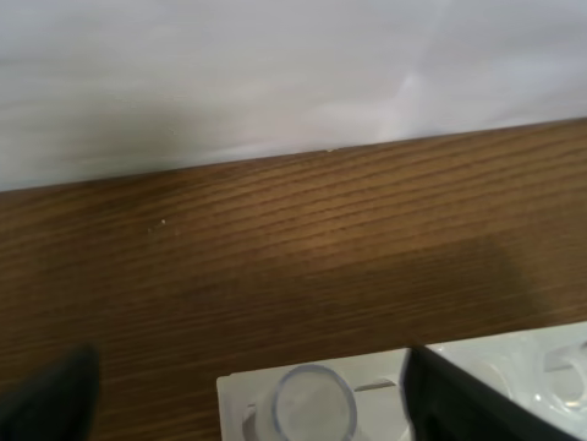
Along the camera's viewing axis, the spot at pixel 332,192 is 25.8 cm out.
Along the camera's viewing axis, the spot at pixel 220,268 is 22.5 cm out.
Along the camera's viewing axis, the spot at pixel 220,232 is 23.6 cm out.
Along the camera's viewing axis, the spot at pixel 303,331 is 21.4 cm out.
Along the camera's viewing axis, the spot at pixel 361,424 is 11.3 cm out.
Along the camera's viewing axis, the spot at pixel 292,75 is 21.1 cm out.
